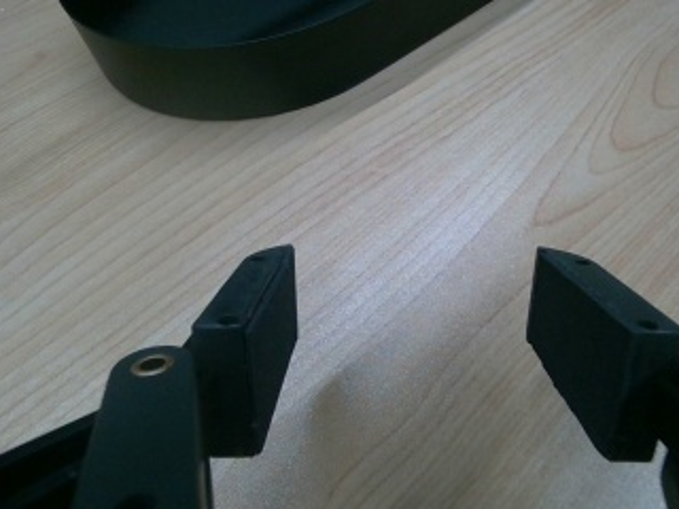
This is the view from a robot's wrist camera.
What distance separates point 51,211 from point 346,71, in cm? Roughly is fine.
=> approx 12 cm
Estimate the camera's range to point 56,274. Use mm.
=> Looks like 151 mm.
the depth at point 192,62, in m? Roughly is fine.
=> It's 0.16 m away.
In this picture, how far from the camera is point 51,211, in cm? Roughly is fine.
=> That's 17 cm.
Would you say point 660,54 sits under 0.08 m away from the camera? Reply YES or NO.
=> NO
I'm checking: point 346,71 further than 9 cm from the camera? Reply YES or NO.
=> YES
